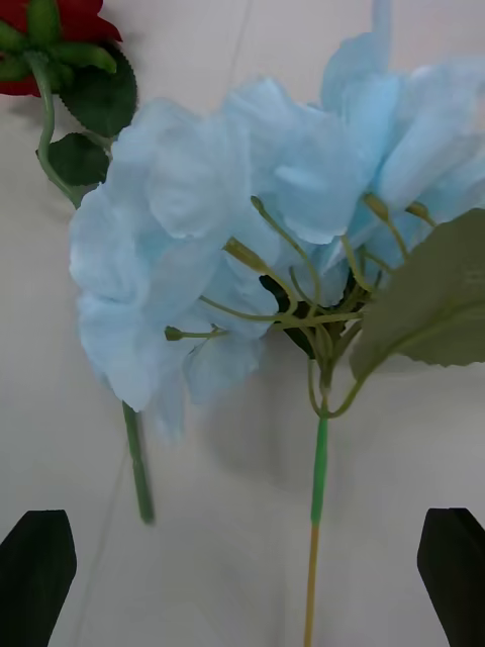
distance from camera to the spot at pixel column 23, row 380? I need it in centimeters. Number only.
23.1
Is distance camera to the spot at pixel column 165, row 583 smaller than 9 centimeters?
no
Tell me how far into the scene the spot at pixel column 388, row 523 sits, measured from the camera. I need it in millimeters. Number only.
172
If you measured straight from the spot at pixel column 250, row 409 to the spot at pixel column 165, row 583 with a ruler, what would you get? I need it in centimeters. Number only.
9.9
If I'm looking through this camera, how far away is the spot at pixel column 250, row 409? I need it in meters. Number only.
0.192
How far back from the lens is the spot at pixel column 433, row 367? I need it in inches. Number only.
6.7
